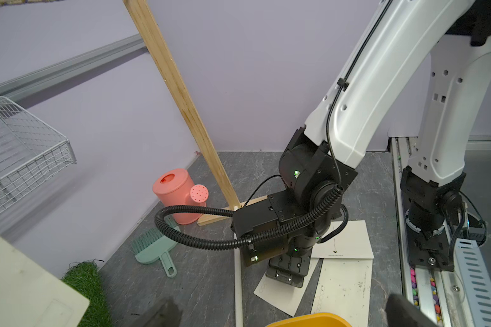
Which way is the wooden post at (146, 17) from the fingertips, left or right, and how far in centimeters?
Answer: Left: 18.5 centimeters
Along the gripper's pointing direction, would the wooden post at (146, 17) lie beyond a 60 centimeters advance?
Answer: No
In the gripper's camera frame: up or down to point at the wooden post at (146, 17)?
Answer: Up
